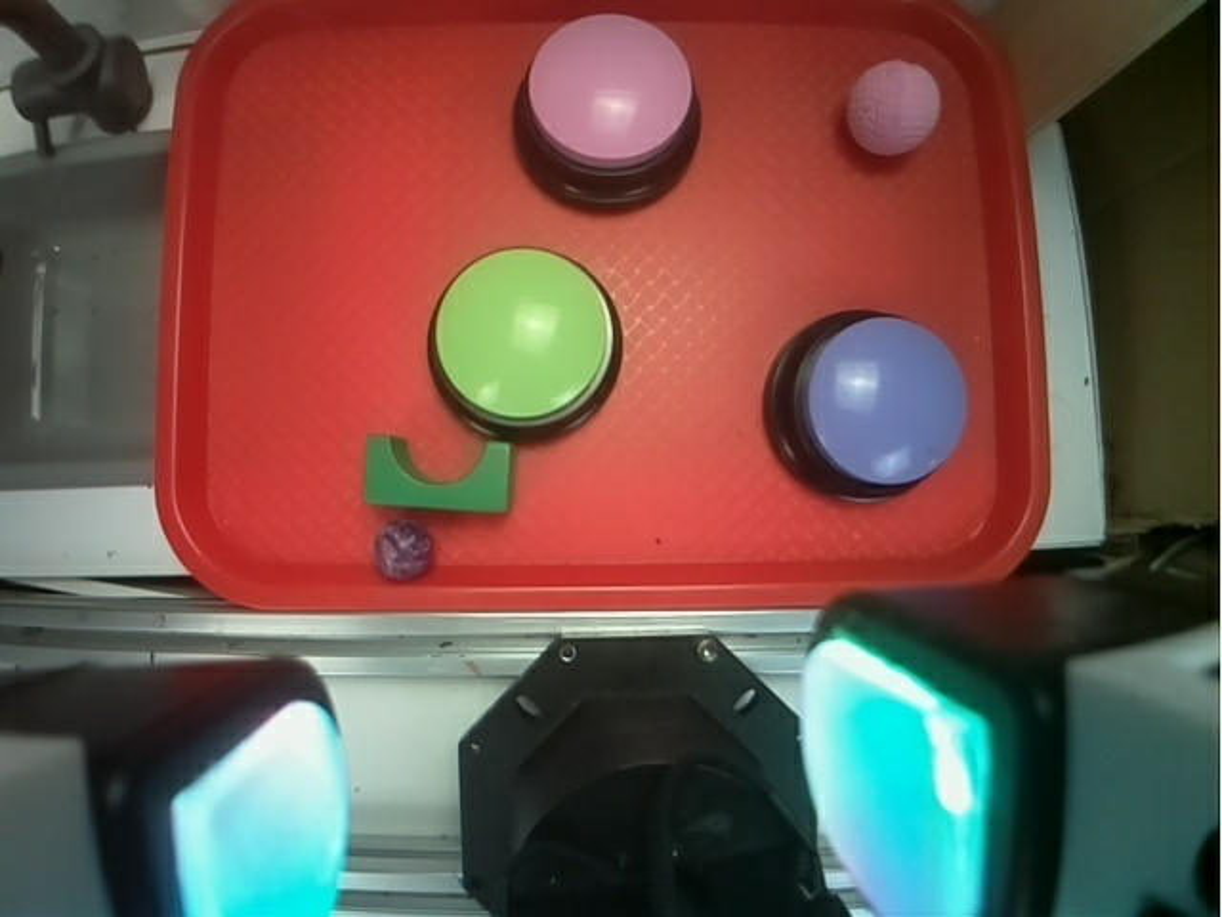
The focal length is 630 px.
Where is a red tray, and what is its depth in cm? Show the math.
Pixel: (210, 287)
Edge pixels: (161, 305), (1039, 305)
Size in the image = 1039 − 161 = 878 px
Actual size ≈ 41.6 cm
Distance = focal length × actual size ÷ size in the image = 630 × 41.6 ÷ 878 = 29.8 cm
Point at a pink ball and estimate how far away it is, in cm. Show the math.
Pixel: (892, 104)
Edge pixels: (893, 60), (893, 155)
Size in the image = 155 − 60 = 95 px
Actual size ≈ 4.2 cm
Distance = focal length × actual size ÷ size in the image = 630 × 4.2 ÷ 95 = 27.9 cm
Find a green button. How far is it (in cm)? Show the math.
Pixel: (522, 339)
Edge pixels: (434, 335), (611, 335)
Size in the image = 611 − 434 = 177 px
Actual size ≈ 7.5 cm
Distance = focal length × actual size ÷ size in the image = 630 × 7.5 ÷ 177 = 26.7 cm
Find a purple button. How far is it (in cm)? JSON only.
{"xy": [883, 402], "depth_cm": 26.1}
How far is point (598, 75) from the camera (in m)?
0.265
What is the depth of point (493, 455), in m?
0.266
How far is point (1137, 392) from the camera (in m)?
0.283
